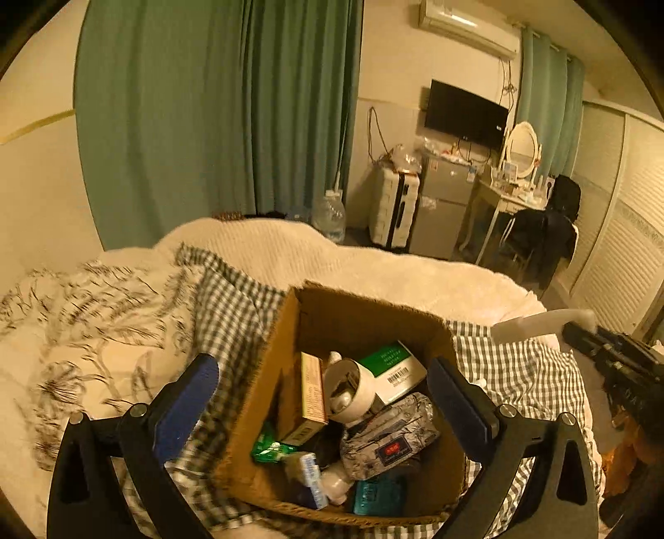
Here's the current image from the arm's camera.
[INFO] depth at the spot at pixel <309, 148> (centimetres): 192
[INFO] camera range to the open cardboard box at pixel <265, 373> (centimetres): 26
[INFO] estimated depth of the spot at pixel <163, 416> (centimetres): 7
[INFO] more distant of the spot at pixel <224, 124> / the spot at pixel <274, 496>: spot at pixel <224, 124>
